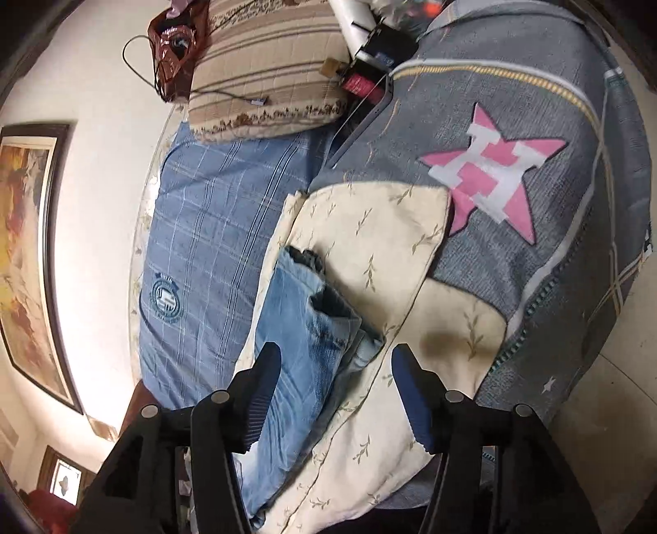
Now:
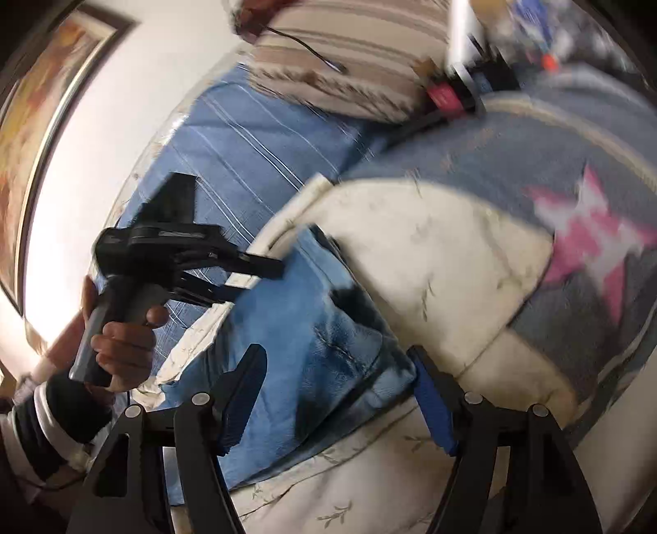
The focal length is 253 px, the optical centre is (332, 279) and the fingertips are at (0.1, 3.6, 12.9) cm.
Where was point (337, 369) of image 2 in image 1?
[328, 348]
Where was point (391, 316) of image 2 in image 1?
[353, 298]
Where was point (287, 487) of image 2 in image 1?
[329, 442]
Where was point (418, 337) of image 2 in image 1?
[371, 305]
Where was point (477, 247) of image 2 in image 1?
[397, 222]
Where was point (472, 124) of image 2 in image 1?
[384, 101]
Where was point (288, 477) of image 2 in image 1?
[327, 435]
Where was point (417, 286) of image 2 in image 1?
[364, 268]
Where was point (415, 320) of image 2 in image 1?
[368, 294]
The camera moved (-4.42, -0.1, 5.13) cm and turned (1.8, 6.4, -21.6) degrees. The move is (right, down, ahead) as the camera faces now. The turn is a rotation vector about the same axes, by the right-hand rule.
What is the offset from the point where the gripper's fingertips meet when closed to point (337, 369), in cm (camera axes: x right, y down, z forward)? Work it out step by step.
Same point in image 1: (328, 348)
Lens distortion: small
Without the rotation = (328, 348) rotated by (-1.8, -6.4, 21.6) degrees = (273, 346)
Disparity in x = 273 - 337 = -64 px
Pixels from centre = 273 - 332 = -59 px
Depth = (focal length · move right - pixels from centre · move ahead) / disparity = (253 · (-4.42) - (-59) · 5.13) / (-64) = (-1118.26 - (-302.67)) / (-64) = -815.59 / (-64) = 12.7 cm
Right of the camera ≈ 0.2 cm
Down from the camera ≈ 4.8 cm
Offset = (right, down, depth) - fingertips = (0.2, 4.8, 12.7) - (0.1, 3.6, 12.9) = (0.1, 1.2, -0.2) cm
Between the fingers? maybe
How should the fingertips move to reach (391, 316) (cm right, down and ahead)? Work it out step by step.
Same point in image 1: (353, 298)
Lens distortion: small
Without the rotation = (353, 298) rotated by (-1.8, -6.4, 21.6) degrees = (315, 307)
Disparity in x = 315 - 391 = -76 px
Pixels from centre = 315 - 332 = -17 px
Depth = (focal length · move right - pixels from centre · move ahead) / disparity = (253 · (-4.42) - (-17) · 5.13) / (-76) = (-1118.26 - (-87.21)) / (-76) = -1031.05 / (-76) = 13.6 cm
Right of the camera = (x - centre x) · depth / focal length = (391 - 332) · 13.6 / 253 = 3.2 cm
Down from the camera = (y - centre y) · depth / focal length = (316 - 279) · 13.6 / 253 = 2.0 cm
Offset = (right, down, depth) - fingertips = (3.2, 2.0, 13.6) - (0.1, 3.6, 12.9) = (3.1, -1.6, 0.7) cm
Between the fingers? maybe
